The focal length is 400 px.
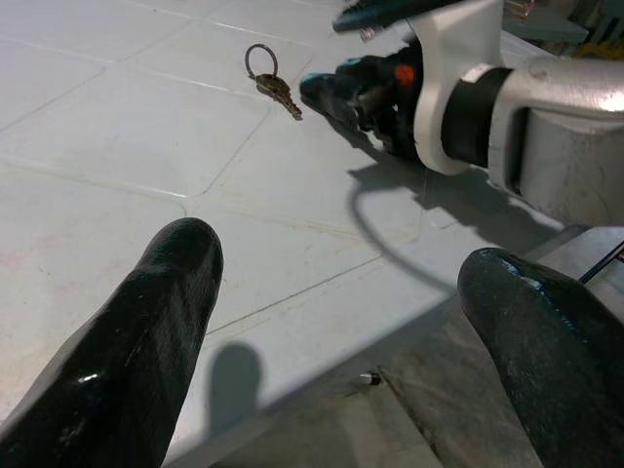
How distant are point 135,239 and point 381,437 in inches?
32.21

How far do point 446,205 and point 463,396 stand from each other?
83.4cm

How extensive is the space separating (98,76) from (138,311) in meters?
0.235

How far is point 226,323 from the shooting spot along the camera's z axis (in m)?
0.146

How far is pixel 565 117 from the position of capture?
0.444 ft

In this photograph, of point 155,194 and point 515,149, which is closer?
point 515,149

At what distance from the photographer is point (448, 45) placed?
16.1 cm

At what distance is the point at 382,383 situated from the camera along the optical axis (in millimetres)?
891

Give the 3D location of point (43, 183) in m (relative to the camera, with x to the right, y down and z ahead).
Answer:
(-0.123, -0.023, 0.176)

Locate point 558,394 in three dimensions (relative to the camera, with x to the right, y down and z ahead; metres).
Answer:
(0.042, 0.028, 0.068)

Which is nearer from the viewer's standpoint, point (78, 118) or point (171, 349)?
point (171, 349)

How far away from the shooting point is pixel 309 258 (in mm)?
173

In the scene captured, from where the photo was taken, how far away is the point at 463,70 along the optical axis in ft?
0.556

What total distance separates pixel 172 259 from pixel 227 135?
0.520 ft

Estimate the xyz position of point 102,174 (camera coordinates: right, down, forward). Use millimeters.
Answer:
(-101, -29, 186)

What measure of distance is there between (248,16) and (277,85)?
0.135 meters

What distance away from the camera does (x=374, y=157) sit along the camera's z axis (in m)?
0.232

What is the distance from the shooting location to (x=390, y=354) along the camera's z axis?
159 millimetres

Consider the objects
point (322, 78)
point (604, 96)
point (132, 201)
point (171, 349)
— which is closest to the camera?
point (171, 349)

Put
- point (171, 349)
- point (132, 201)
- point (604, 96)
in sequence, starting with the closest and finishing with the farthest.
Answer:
point (171, 349) < point (604, 96) < point (132, 201)

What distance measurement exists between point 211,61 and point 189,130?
0.283 ft

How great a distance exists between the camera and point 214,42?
0.988 feet

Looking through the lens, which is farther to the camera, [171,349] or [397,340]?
[397,340]
